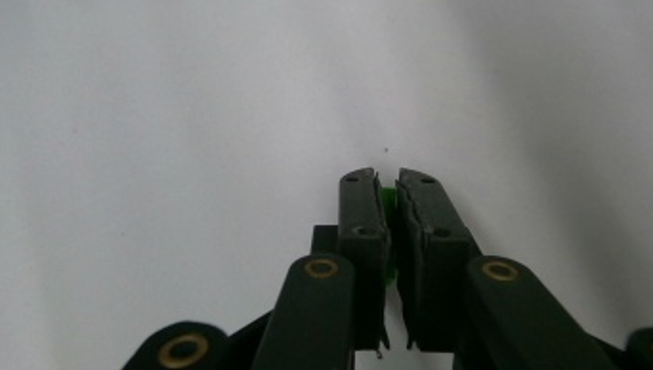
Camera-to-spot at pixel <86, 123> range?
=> As far as I can tell, the spot at pixel <86, 123> is 0.130 m from the camera.
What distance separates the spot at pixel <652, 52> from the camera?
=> The camera sees the spot at pixel <652, 52> at a depth of 0.112 m.
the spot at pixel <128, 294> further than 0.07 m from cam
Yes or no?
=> Yes
